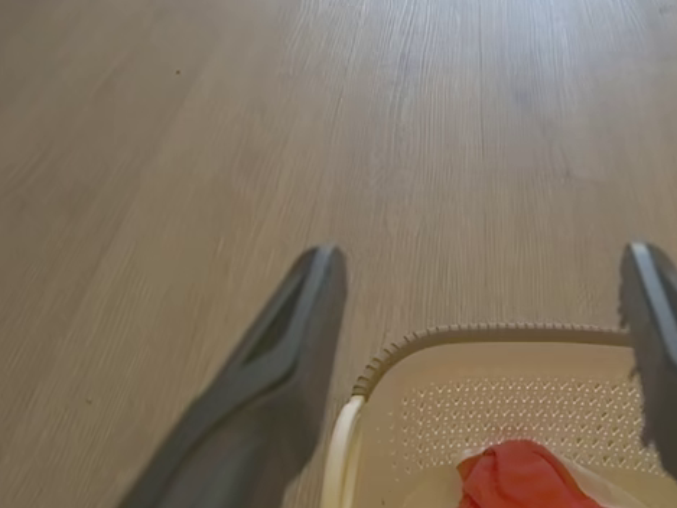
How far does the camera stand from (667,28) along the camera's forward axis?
104.0 cm

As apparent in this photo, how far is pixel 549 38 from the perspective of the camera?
1013 millimetres

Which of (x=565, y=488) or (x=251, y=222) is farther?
(x=251, y=222)

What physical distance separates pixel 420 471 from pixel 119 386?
0.263m

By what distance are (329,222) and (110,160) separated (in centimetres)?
25.7

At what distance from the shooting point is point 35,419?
0.634 meters

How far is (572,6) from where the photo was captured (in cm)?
108.4

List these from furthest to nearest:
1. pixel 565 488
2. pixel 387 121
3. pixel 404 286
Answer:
pixel 387 121 → pixel 404 286 → pixel 565 488

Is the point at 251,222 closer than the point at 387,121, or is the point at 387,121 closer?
the point at 251,222

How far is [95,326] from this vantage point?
2.269 feet

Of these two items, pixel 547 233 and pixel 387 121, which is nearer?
pixel 547 233

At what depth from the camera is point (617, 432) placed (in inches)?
20.53

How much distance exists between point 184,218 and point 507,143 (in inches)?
14.73

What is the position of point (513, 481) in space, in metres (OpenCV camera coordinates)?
(0.122, 0.161, 0.504)

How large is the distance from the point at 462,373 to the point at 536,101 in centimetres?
52.6

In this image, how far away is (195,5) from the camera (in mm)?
1063

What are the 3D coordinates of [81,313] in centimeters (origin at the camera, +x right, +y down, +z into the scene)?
(-22.2, 5.1, 70.1)

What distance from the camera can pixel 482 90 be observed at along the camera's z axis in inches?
36.26

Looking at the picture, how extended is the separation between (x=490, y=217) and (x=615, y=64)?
15.47 inches

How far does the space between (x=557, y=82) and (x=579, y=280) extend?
0.358m

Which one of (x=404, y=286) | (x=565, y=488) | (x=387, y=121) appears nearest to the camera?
(x=565, y=488)

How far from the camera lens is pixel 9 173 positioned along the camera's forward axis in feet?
2.724

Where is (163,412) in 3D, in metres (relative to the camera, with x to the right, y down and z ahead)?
(-0.135, 0.125, 0.629)
